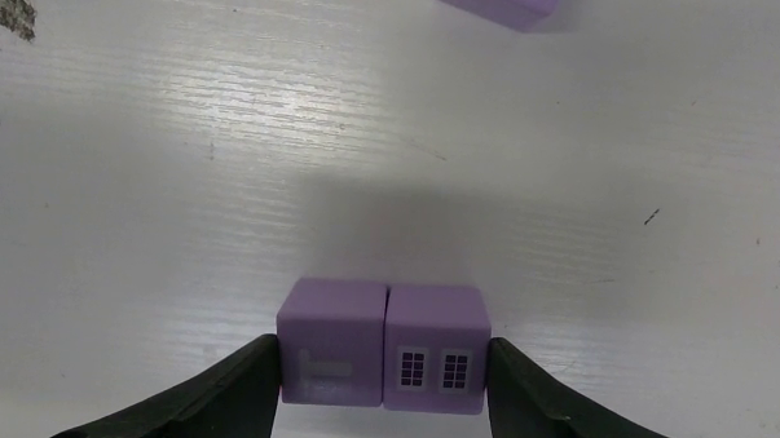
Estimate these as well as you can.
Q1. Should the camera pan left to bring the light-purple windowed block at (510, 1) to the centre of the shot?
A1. no

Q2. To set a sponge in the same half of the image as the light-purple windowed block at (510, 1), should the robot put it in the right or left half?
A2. right

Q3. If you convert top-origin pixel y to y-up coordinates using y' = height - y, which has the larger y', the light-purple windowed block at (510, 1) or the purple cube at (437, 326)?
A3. the light-purple windowed block

